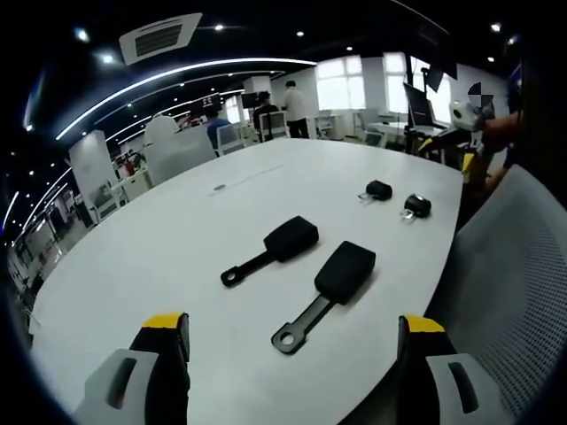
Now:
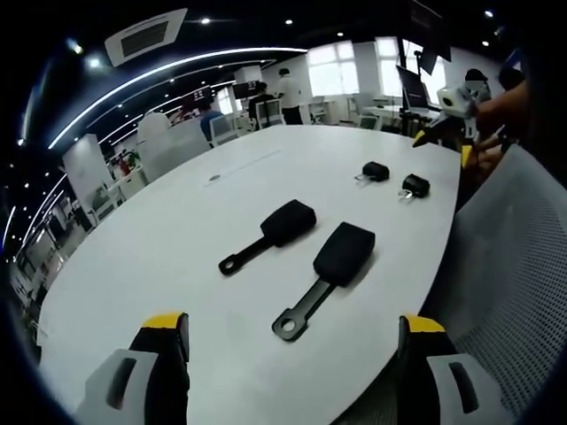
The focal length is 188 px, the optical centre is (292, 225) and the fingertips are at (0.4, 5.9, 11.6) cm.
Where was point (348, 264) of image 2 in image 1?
[348, 282]
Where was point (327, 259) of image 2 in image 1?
[328, 277]
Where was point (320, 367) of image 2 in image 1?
[317, 379]
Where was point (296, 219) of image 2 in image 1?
[299, 235]
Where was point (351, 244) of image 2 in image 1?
[352, 263]
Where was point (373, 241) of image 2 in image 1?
[373, 260]
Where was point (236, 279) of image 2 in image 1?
[237, 291]
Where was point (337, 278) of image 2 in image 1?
[337, 295]
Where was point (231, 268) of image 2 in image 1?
[233, 280]
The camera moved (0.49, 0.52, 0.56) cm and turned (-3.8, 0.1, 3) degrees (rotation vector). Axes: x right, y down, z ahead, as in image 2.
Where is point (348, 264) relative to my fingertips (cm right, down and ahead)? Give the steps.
Match in image 1: (348, 282)
Lens distortion: small
With the camera's turn undone = (348, 282) rotated by (3.8, -0.1, -3) degrees = (349, 266)
Disparity in y = 266 - 264 = 2 px, too small to triangulate
Estimated depth: about 19.5 cm
Right of the camera: about 6.0 cm
Down from the camera: about 4.3 cm
From the fingertips = (right, down, depth) - fingertips = (6.0, 4.3, 19.5) - (0.4, 5.9, 11.6) = (5.6, -1.6, 7.9) cm
Between the fingers? no
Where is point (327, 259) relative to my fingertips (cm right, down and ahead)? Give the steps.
Match in image 1: (328, 277)
Lens distortion: small
With the camera's turn undone = (328, 277) rotated by (3.8, -0.1, -3) degrees = (329, 262)
Disparity in y = 262 - 259 = 3 px, too small to triangulate
Estimated depth: about 20.4 cm
Right of the camera: about 3.8 cm
Down from the camera: about 3.9 cm
From the fingertips = (right, down, depth) - fingertips = (3.8, 3.9, 20.4) - (0.4, 5.9, 11.6) = (3.4, -2.0, 8.8) cm
Between the fingers? no
